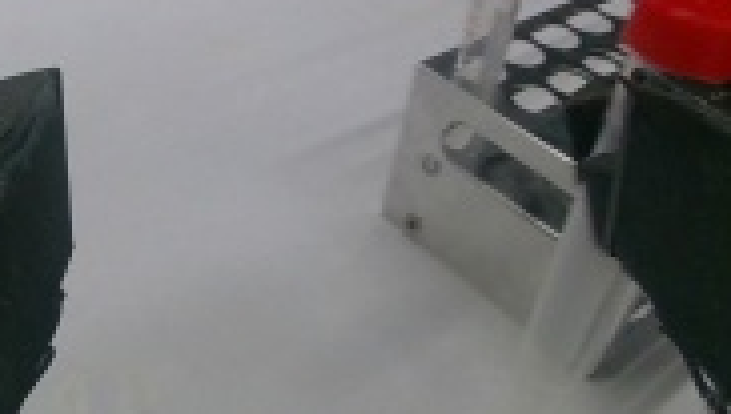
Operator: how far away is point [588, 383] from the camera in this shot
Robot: 317 millimetres
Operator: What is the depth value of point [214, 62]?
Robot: 427 millimetres
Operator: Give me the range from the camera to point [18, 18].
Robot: 428 millimetres
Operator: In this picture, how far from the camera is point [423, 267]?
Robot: 345 millimetres
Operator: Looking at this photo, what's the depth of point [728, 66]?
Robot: 161 millimetres
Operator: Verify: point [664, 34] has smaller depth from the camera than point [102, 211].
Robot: Yep
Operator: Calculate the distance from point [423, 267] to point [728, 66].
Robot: 194 millimetres
